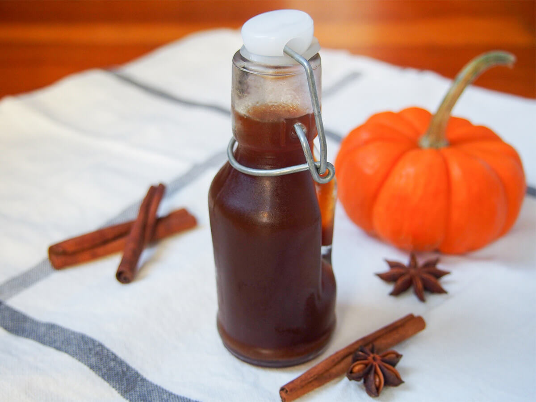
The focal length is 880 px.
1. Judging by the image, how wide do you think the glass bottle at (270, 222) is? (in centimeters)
3.5 centimeters
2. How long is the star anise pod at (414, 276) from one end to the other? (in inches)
1.1 inches
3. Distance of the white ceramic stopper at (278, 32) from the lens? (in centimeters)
25.4 centimeters
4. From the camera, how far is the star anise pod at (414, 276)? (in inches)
13.1 inches
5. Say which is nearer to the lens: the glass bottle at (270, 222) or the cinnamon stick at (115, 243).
the glass bottle
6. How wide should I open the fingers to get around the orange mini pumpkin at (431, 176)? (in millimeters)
72 millimeters
